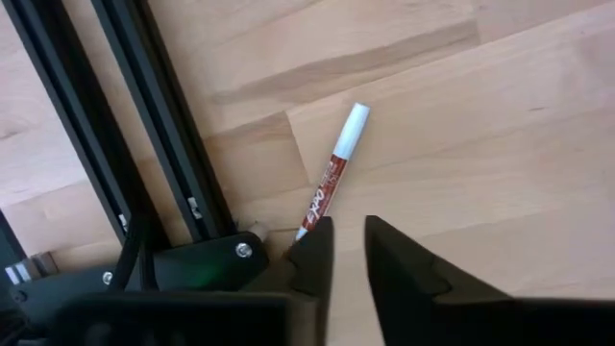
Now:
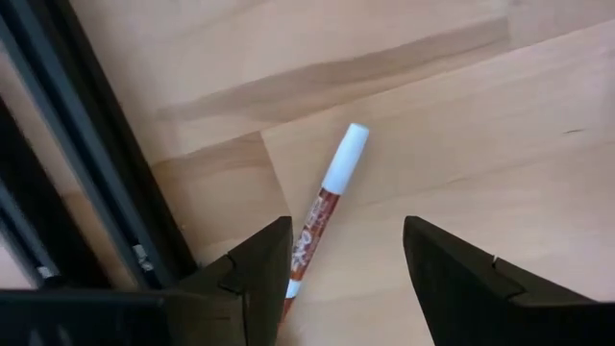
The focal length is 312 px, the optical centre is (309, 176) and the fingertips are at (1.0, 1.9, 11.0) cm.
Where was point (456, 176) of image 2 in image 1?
[441, 146]
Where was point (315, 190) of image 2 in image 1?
[327, 156]
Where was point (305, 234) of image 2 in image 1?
[319, 191]
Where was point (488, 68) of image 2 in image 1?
[463, 59]
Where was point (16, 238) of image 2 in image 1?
[105, 191]
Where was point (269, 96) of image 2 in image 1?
[293, 84]
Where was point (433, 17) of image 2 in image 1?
[417, 21]
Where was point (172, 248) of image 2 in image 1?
[216, 204]
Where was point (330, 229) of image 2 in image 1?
[340, 188]
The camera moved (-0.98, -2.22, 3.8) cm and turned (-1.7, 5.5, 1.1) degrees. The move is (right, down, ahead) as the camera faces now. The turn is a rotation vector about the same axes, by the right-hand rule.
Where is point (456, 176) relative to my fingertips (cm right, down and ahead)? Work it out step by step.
Match in image 1: (441, 146)
Lens distortion: small
With the camera's turn undone = (441, 146) rotated by (1.7, -5.5, -1.1) degrees = (407, 136)
Parallax in x = 407 - 456 = -49 px
Pixels from centre = 407 - 309 = 98 px
Depth = (focal length × move right - pixels from centre × move ahead) / parallax = (312 × (-0.98) - 98 × 3.8) / (-49) = (-305.76 - 372.4) / (-49) = -678.16 / (-49) = 13.8 cm
Right of the camera = (x - centre x) × depth / focal length = (456 - 309) × 13.8 / 312 = 6.5 cm
Down from the camera = (y - centre y) × depth / focal length = (176 - 176) × 13.8 / 312 = 0.0 cm
Offset = (right, down, depth) - fingertips = (6.5, 0.0, 13.8) - (1.0, 1.9, 11.0) = (5.5, -1.9, 2.8) cm
Would the fingertips close on that exact spot? no
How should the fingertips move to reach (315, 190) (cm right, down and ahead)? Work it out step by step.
Match in image 1: (327, 156)
Lens distortion: small
With the camera's turn undone = (327, 156) rotated by (1.7, -5.5, -1.1) degrees = (297, 147)
Parallax in y = 147 - 190 = -43 px
Pixels from centre = 147 - 176 = -29 px
Depth = (focal length × move down - pixels from centre × move ahead) / parallax = (312 × (-2.22) - (-29) × 3.8) / (-43) = (-692.64 - (-110.2)) / (-43) = -582.44 / (-43) = 13.5 cm
Right of the camera = (x - centre x) × depth / focal length = (315 - 309) × 13.5 / 312 = 0.3 cm
Down from the camera = (y - centre y) × depth / focal length = (190 - 176) × 13.5 / 312 = 0.6 cm
Offset = (right, down, depth) - fingertips = (0.3, 0.6, 13.5) - (1.0, 1.9, 11.0) = (-0.7, -1.3, 2.5) cm
Would the fingertips close on that exact spot? no
